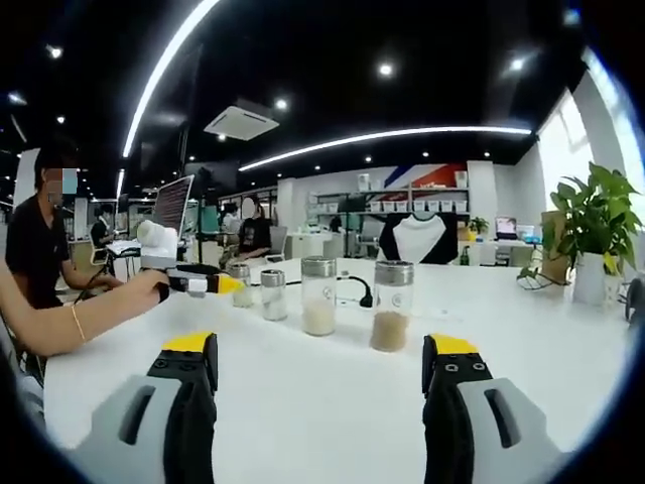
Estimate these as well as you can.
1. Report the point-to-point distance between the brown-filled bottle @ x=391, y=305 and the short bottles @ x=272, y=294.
8.0 inches
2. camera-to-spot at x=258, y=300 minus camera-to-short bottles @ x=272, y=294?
4.4 inches
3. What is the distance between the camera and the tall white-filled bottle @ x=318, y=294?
12.1 inches
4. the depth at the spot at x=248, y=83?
85.6 inches
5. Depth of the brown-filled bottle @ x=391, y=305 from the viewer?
10.1 inches
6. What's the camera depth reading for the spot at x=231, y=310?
16.0 inches
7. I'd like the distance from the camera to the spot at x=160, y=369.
2.3 inches
